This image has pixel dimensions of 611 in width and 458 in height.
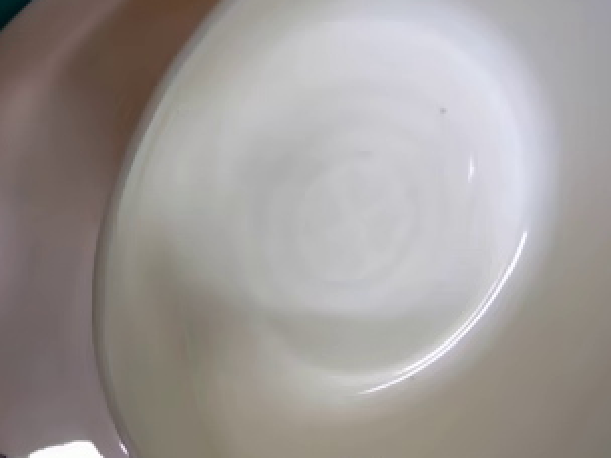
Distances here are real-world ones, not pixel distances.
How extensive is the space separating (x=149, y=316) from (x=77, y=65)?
52 millimetres

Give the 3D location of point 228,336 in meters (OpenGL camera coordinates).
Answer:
(-0.018, -0.024, -0.147)

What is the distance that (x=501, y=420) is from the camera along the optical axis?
0.175m

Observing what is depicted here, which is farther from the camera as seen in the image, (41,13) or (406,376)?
(406,376)

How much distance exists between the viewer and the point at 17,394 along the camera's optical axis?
13.2 centimetres

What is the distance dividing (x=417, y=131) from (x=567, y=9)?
0.037 m

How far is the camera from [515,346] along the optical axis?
17.6 cm

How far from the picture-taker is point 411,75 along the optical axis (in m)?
0.147

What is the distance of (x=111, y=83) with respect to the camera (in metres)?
0.122

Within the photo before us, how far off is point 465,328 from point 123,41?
0.353 ft

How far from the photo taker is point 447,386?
0.571 feet

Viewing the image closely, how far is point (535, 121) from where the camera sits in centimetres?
16.1

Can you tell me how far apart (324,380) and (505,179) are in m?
0.063

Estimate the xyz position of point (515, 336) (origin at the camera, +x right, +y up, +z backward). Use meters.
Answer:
(0.051, -0.027, -0.175)

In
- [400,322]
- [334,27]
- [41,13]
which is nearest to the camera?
[41,13]

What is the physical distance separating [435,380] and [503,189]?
5.0 cm

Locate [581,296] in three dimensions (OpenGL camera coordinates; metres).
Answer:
(0.065, -0.017, -0.173)

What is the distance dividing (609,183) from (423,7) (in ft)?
0.205

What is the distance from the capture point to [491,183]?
162 millimetres

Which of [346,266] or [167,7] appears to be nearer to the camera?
[167,7]

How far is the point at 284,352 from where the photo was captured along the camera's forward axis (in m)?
0.155

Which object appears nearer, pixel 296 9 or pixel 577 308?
pixel 296 9

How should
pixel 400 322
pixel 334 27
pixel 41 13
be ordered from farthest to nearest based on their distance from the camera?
1. pixel 400 322
2. pixel 334 27
3. pixel 41 13
